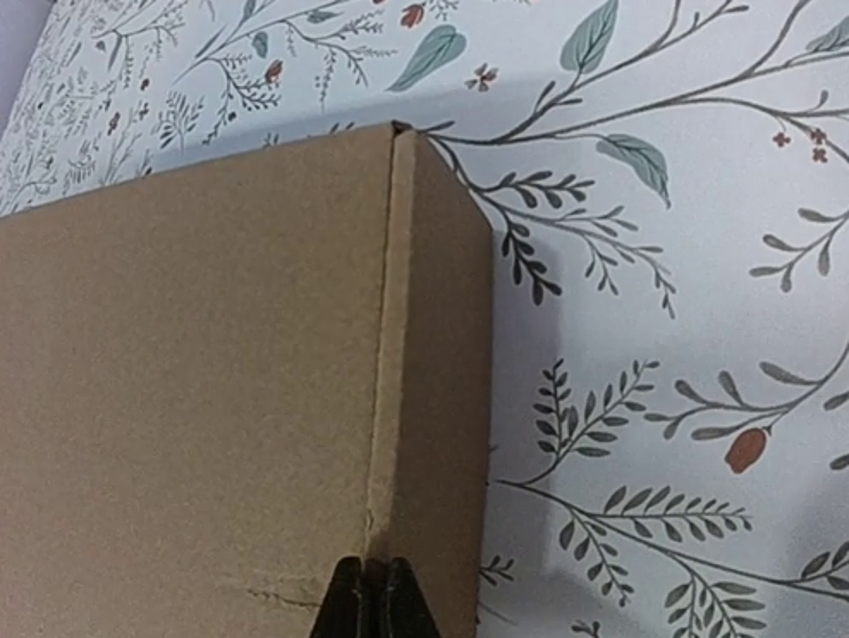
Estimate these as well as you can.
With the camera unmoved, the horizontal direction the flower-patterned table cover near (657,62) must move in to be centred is left.
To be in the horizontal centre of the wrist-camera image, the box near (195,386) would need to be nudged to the right.
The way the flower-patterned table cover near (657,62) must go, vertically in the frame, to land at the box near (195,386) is down.
